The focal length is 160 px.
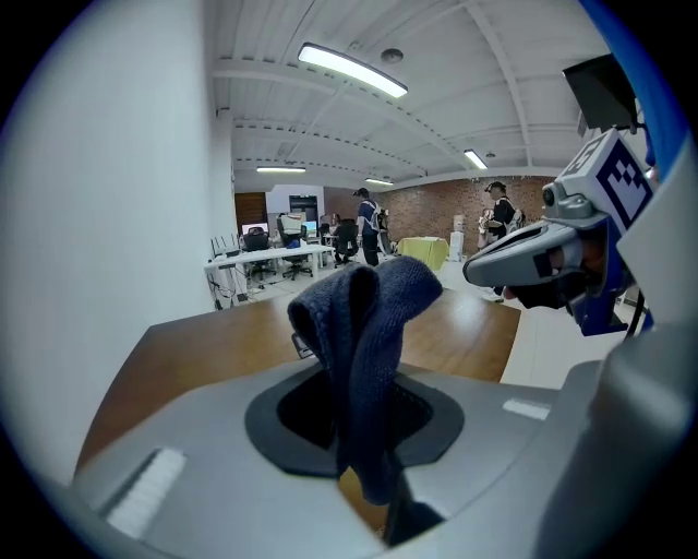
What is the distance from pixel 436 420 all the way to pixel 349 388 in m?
0.044

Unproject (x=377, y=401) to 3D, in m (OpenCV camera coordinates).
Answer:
(0.014, 0.062, 0.070)

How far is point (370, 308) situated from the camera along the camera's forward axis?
0.082 meters

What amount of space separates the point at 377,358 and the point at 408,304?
0.105 feet

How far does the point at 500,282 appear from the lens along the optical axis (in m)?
0.109

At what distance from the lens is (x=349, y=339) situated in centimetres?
7.6

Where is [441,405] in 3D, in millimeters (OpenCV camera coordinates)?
(35, 50, 49)

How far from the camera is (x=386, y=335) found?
0.245ft

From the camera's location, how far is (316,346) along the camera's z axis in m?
0.080

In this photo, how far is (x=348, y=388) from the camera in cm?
7.5

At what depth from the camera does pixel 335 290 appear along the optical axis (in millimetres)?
81

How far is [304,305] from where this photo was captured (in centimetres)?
7.5

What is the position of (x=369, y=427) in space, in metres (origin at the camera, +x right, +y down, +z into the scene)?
(0.010, 0.082, 0.070)

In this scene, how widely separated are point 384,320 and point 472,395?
2.07 inches

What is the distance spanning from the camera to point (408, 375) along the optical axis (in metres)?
0.075
